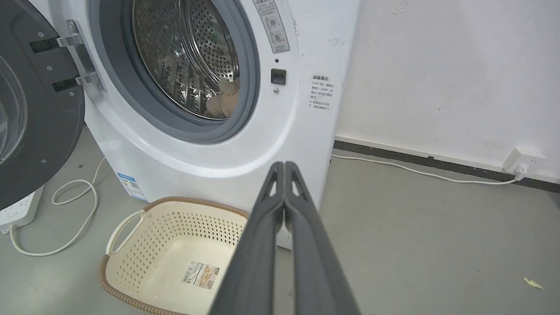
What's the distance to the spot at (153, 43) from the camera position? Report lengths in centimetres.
48 cm.
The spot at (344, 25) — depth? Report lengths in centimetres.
24 cm.
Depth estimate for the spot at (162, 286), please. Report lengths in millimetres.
522 mm.
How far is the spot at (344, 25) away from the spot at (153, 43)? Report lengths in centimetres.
44 cm.
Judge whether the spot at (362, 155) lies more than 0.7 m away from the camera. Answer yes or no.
Yes.
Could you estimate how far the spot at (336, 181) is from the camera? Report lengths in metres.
0.82 m.
